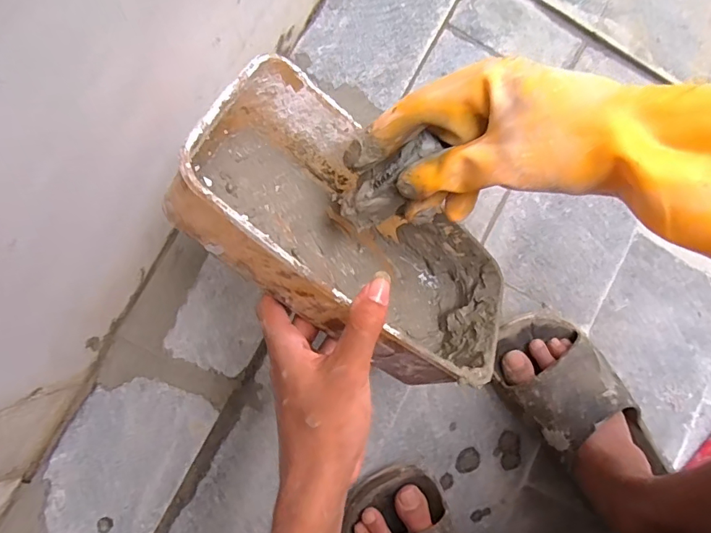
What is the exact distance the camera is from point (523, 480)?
1.597 feet

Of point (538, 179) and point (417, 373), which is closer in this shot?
point (538, 179)

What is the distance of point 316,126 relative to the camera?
1.089ft

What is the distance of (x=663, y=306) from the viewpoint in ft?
1.72

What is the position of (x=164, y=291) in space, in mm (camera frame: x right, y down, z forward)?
(-175, 23, 436)

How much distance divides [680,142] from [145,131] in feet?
0.94

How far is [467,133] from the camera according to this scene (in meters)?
0.27

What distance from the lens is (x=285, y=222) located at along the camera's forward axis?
344 millimetres

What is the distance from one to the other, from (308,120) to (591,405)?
1.182 ft

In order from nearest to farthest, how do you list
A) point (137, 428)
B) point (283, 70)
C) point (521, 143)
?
point (521, 143), point (283, 70), point (137, 428)

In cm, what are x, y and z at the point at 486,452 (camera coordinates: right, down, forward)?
(13.4, 19.1, 48.7)

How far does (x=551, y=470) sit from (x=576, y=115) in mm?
398

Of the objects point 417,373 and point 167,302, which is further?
point 167,302

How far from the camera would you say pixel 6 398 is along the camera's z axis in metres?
0.30

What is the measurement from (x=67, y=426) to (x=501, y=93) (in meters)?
0.44

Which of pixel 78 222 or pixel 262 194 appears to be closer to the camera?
pixel 78 222

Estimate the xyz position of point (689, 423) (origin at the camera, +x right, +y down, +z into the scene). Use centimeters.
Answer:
(36.6, 17.3, 51.9)

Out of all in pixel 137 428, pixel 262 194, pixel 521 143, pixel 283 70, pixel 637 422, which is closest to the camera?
pixel 521 143

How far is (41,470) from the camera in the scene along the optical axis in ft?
1.36

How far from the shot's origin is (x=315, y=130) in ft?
1.10

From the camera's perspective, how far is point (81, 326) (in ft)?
1.16

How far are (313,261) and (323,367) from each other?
99 millimetres

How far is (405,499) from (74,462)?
11.71 inches
